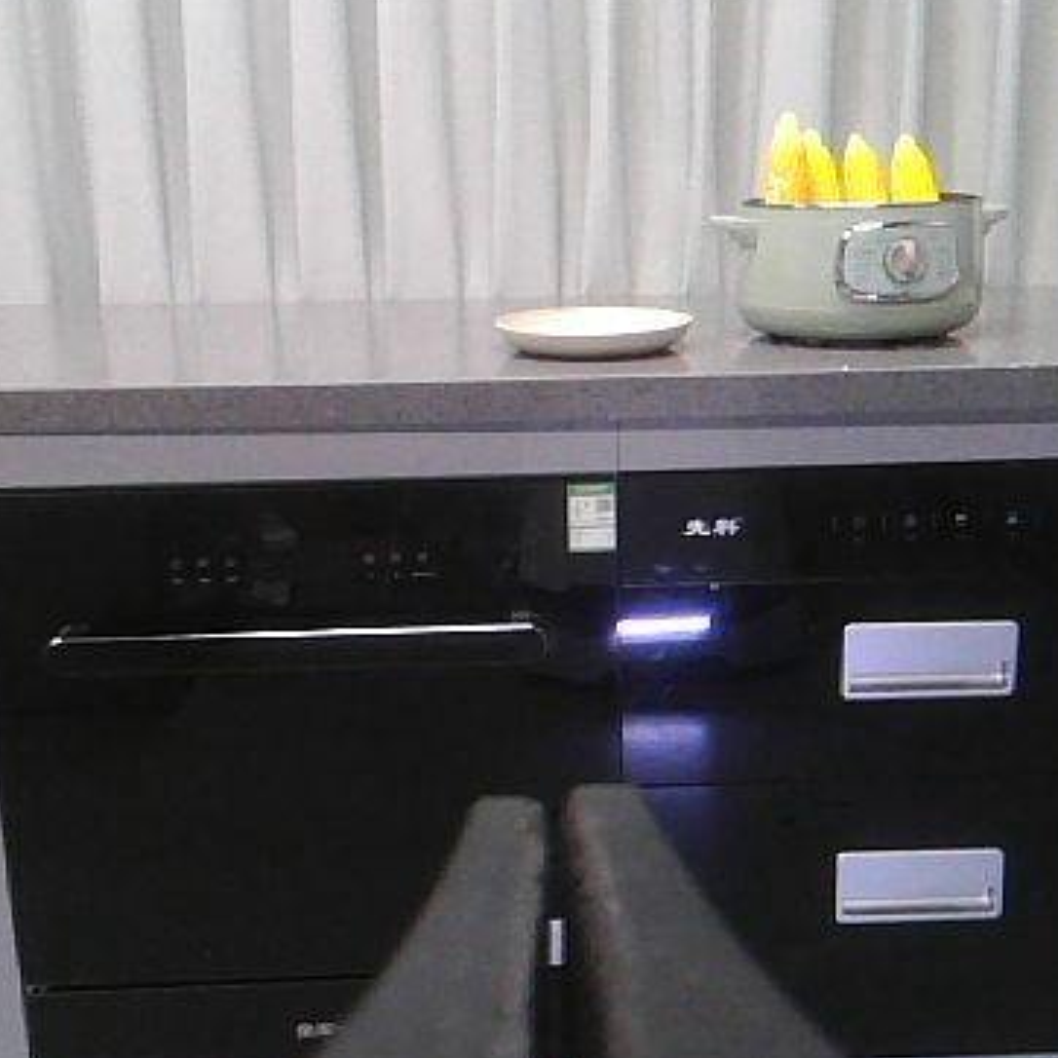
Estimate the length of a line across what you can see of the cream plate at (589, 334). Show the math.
Actual size ≈ 17.4 cm
Edge pixels: (501, 334), (685, 334)
Size in the image = 685 − 501 = 184 px
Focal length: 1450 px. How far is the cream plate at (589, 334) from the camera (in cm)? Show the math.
Depth = focal length × actual size ÷ size in the image = 1450 × 17.4 ÷ 184 = 137.1 cm
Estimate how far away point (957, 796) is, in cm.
140.8
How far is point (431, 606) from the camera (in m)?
1.337
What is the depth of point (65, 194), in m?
1.884
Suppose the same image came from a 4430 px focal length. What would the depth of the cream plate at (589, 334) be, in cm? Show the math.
Depth = focal length × actual size ÷ size in the image = 4430 × 17.4 ÷ 184 = 418.9 cm
